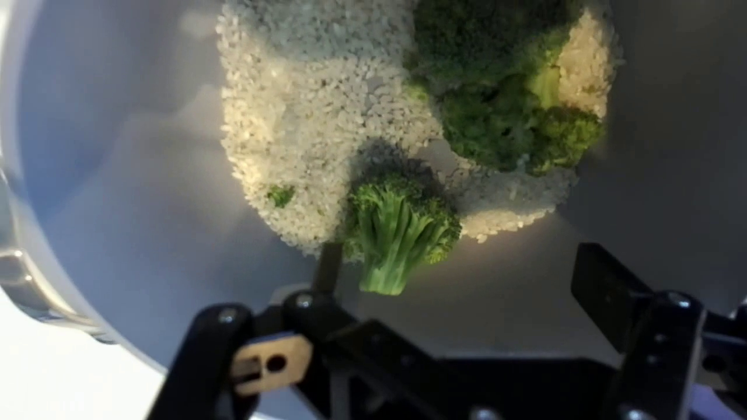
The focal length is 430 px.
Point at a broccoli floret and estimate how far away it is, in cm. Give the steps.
Location: (405, 228)
Edge pixels: (358, 186), (418, 264)
Size in pixels = √((418 − 358)² + (264 − 186)²) = 98 px
Real size ≈ 4.9 cm
Distance = focal length × real size ÷ size in pixels = 430 × 4.9 ÷ 98 = 21.5 cm
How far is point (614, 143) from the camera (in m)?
0.19
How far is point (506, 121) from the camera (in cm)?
17.1
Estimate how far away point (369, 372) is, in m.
0.08
